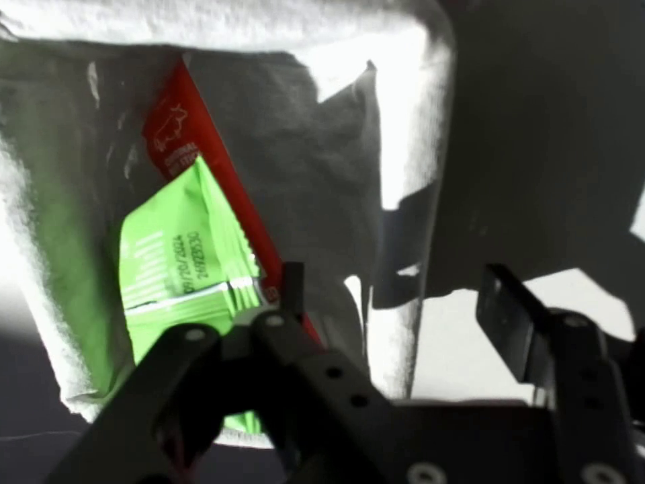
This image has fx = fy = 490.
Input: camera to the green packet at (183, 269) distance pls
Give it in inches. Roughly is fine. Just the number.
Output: 7
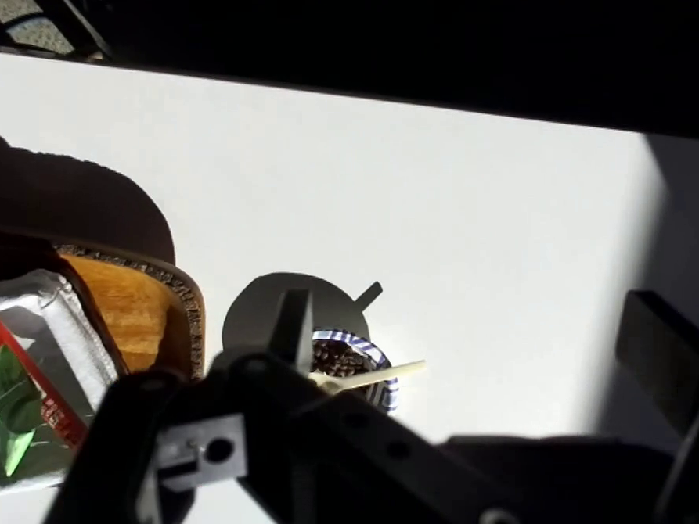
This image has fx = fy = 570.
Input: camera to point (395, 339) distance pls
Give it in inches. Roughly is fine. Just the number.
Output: 24
